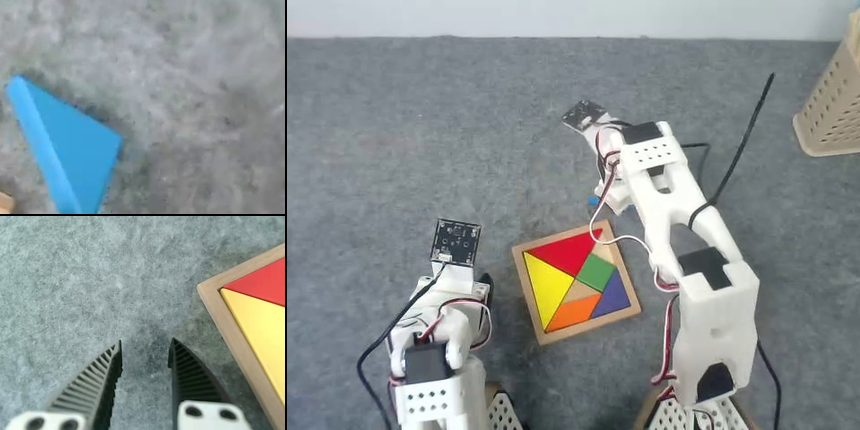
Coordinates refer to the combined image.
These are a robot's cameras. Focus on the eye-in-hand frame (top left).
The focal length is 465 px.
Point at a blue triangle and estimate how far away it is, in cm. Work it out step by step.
Location: (68, 153)
Opposite edges: (38, 165), (114, 133)
Span in the image = √((114 - 38)² + (165 - 133)²) = 82 px
Physical span ≈ 2.3 cm
Depth = focal length × physical span / span in the image = 465 × 2.3 / 82 = 13.0 cm
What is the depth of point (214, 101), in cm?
13.6
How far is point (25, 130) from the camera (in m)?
0.13
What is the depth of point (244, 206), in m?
0.15
